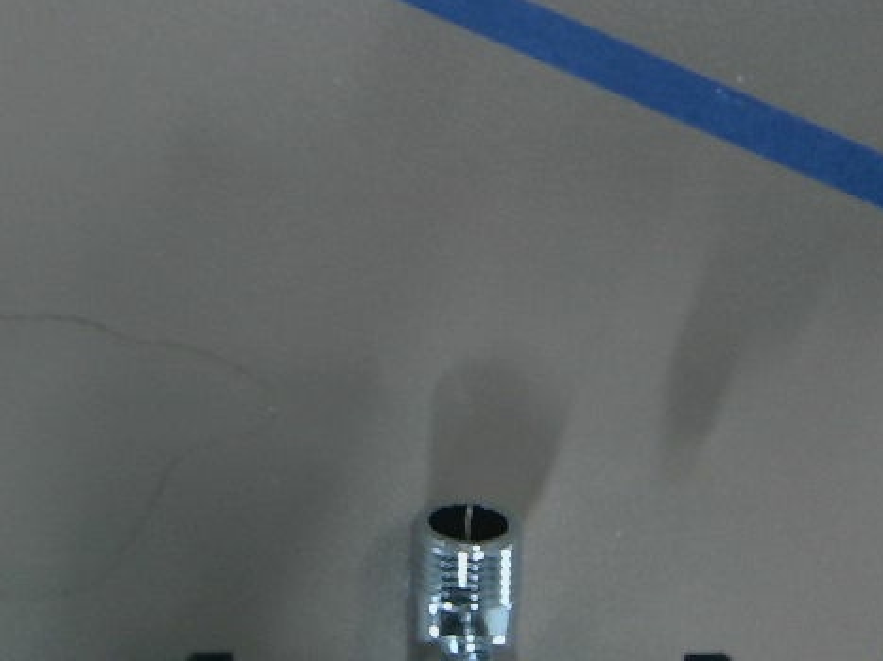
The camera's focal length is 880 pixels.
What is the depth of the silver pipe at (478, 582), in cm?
15.8
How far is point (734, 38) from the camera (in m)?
0.177
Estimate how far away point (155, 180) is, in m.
0.184
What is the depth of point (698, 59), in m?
0.178
